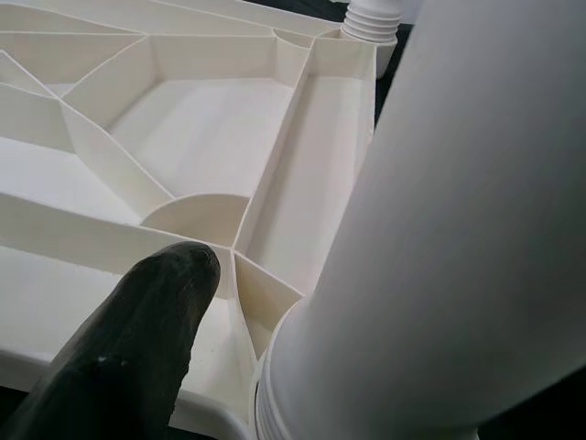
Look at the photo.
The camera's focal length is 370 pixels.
Question: How far is point (29, 108) away from point (282, 210)? I need it in centimeters. Leave out the unit.
Answer: 13.1

Question: Can you tell me which is farther away, point (389, 49) or point (155, 77)?
Answer: point (389, 49)

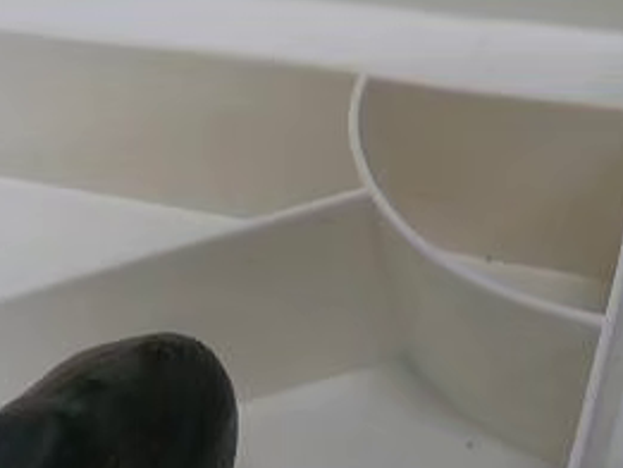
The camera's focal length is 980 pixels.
Question: How far is point (349, 340) away from point (519, 249)? I need it in centimeters. Leave out the unit.
Answer: 2.9

Question: Can you tell me which is farther away, point (519, 249) or point (476, 5)?
Answer: point (476, 5)

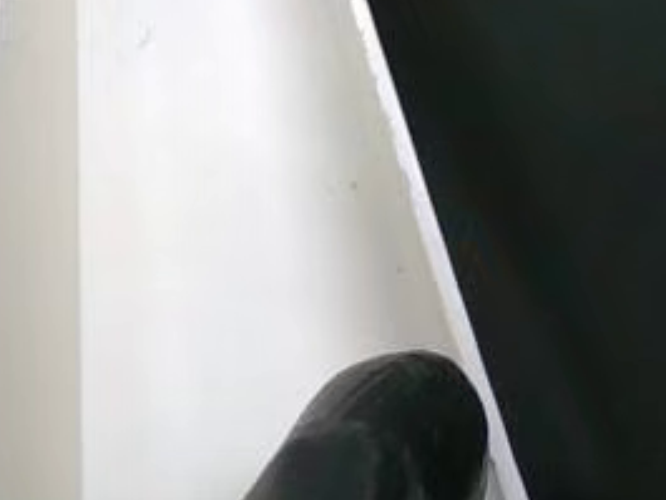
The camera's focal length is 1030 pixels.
Question: How far is point (343, 473) away from point (207, 21)? I need it in centimeters. Leave out the unit.
Answer: 16.1

Question: Can you tell me which is farther away, point (101, 335) or point (343, 473)?
Answer: point (101, 335)

